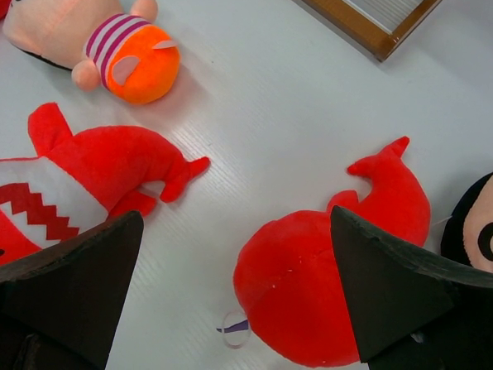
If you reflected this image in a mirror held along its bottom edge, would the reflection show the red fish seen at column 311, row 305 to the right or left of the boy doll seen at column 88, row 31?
Right
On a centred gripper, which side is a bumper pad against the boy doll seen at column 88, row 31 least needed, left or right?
Right
